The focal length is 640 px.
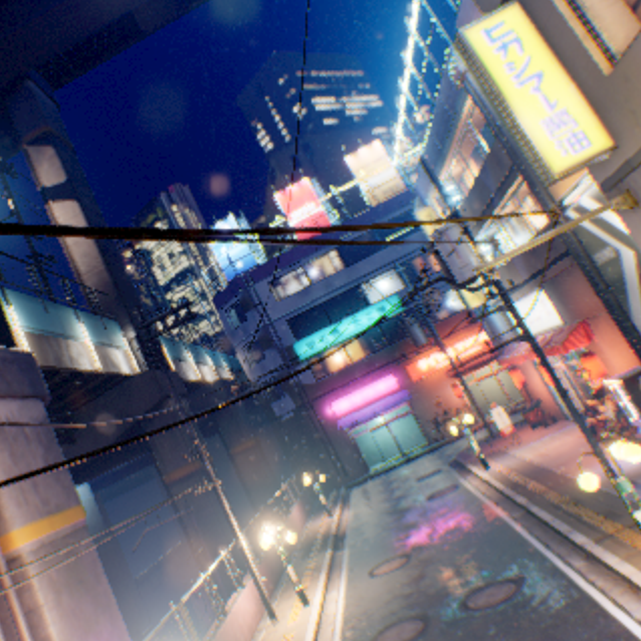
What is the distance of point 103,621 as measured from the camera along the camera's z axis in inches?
544

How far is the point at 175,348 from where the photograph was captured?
114ft

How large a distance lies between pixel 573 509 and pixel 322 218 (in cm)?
3318

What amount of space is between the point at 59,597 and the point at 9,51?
23.3 meters

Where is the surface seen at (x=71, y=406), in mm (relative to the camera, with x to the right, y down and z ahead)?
(-10354, 3541, 25267)

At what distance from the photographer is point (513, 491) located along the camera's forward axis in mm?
21542

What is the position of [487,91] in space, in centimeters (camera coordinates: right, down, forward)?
(228, -330, 961)

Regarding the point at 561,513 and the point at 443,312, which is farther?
the point at 443,312

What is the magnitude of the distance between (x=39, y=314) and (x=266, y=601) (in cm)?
1096

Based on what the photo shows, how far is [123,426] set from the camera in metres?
25.7

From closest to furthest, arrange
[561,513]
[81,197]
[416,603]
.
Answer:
1. [416,603]
2. [561,513]
3. [81,197]

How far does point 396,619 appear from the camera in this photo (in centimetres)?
1534

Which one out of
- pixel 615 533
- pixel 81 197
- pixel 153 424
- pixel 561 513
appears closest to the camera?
pixel 615 533

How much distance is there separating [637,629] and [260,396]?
37.3 metres

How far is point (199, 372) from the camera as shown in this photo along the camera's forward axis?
3808cm

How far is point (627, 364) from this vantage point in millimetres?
20377

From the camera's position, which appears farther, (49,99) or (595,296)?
(49,99)

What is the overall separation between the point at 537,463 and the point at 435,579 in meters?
8.50

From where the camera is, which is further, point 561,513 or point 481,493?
point 481,493

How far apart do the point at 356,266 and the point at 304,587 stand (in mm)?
27207

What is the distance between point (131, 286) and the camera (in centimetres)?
2930

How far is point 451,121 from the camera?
76.9ft

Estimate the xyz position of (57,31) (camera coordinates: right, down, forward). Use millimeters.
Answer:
(-11607, -12752, 26162)
